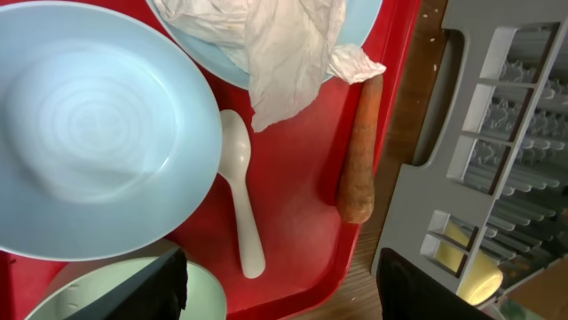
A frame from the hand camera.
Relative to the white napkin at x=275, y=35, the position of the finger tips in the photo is lower.
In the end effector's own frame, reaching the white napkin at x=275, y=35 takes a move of 1 cm left, 6 cm up and 11 cm forward.
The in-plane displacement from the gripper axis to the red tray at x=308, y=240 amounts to 2 cm right and 13 cm down.
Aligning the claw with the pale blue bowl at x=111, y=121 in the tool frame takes 10 cm left and 2 cm up.
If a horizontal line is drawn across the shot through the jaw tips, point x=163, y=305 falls below it.
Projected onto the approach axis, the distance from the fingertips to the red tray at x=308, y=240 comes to 16 cm.
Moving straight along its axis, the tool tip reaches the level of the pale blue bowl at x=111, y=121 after 9 cm.
